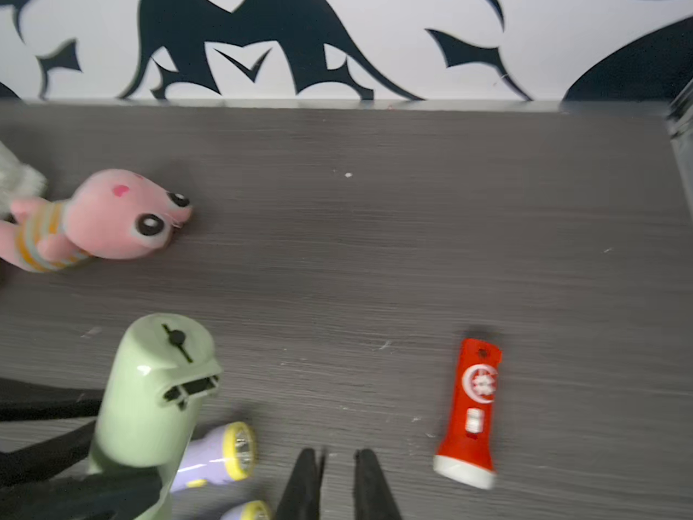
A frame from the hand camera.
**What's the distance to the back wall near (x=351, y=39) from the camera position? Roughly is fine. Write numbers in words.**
forty-seven centimetres

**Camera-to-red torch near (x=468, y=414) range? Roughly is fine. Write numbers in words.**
thirty-two centimetres

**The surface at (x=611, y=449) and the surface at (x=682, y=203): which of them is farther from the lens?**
the surface at (x=682, y=203)

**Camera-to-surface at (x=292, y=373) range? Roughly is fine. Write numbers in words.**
thirty-nine centimetres

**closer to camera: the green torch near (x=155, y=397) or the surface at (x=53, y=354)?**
the green torch near (x=155, y=397)

